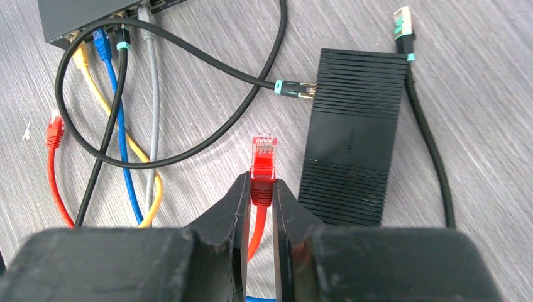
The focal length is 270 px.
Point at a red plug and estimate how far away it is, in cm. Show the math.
Location: (56, 125)
Edge pixels: (50, 148), (60, 114)
Size in the image = √((60 − 50)² + (148 − 114)²) = 35 px
Real size ≈ 3.9 cm
Distance from the camera = focal length × real size ÷ size in the image = 270 × 3.9 ÷ 35 = 30.1 cm
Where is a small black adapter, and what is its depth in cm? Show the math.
Location: (361, 77)
Edge pixels: (308, 129), (393, 143)
Size in the image = √((393 − 308)² + (143 − 129)²) = 86 px
Real size ≈ 6.4 cm
Distance from the camera = focal length × real size ÷ size in the image = 270 × 6.4 ÷ 86 = 20.1 cm
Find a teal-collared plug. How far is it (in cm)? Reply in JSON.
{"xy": [404, 31], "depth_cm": 21.4}
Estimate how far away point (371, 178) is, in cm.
20.4
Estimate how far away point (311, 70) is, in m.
0.245
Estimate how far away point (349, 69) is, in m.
0.210
